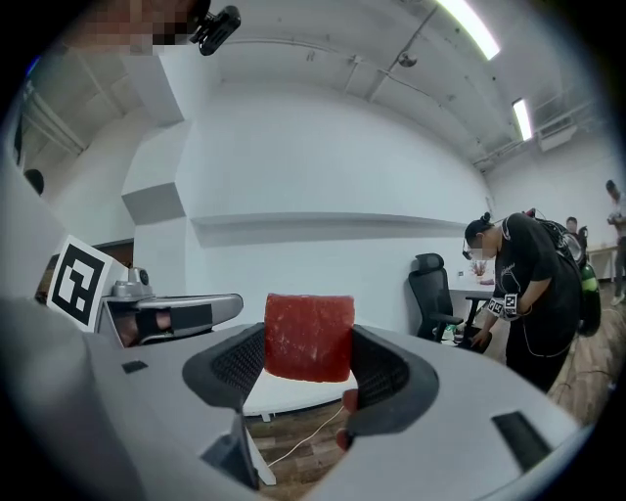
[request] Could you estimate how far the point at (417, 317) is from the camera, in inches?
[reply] 45.4 inches.
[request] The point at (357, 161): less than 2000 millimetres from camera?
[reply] Yes.
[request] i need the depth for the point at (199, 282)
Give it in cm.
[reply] 74.3 centimetres.
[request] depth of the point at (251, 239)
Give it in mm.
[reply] 902 millimetres.
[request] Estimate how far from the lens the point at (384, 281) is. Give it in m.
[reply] 1.104 metres.
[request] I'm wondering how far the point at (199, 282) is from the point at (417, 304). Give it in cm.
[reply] 173.0 centimetres.
